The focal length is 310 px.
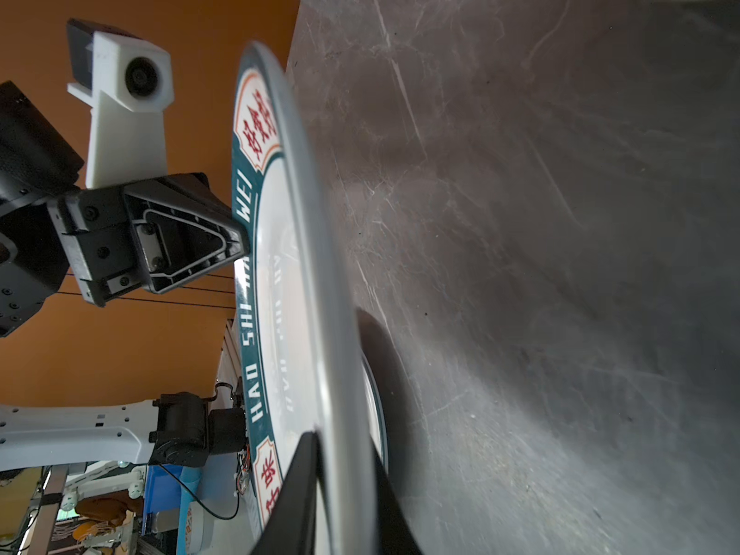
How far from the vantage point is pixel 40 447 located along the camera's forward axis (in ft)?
1.064

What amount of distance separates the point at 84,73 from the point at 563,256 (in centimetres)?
27.3

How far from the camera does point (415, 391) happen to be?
0.239 meters

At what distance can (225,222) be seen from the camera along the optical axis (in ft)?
0.544

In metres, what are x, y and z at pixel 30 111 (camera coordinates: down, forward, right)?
(-0.105, 0.183, -0.230)

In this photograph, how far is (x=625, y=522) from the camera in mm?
143

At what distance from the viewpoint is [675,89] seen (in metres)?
0.147

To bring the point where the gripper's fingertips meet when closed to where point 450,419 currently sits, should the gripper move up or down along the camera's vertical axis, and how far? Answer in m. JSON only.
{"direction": "down", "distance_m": 0.039}

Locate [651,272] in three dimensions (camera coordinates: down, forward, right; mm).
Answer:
(-2, 146, 117)

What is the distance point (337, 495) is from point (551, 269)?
0.522ft

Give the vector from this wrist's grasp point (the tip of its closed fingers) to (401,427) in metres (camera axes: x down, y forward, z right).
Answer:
(0.059, 0.152, 0.034)

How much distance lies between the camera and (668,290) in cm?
14.1

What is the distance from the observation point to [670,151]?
145 millimetres

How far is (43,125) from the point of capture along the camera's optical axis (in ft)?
0.622

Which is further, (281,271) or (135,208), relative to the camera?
(135,208)

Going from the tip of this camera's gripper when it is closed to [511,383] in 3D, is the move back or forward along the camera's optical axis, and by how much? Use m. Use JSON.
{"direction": "forward", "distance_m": 0.091}

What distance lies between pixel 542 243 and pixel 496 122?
86 mm

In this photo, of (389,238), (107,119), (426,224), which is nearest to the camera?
(107,119)

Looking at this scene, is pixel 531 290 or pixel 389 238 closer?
pixel 531 290

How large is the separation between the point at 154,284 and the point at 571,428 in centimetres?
24.1

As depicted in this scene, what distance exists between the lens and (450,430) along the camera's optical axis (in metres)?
0.212

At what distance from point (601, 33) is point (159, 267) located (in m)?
0.275

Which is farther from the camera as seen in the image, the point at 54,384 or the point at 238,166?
the point at 54,384

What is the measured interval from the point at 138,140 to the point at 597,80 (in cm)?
25.7

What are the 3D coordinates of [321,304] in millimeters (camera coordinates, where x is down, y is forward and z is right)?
(5, 66, -11)

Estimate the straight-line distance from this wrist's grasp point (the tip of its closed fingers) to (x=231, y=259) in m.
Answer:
0.120

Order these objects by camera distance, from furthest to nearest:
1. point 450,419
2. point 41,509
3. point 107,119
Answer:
point 41,509 > point 450,419 > point 107,119
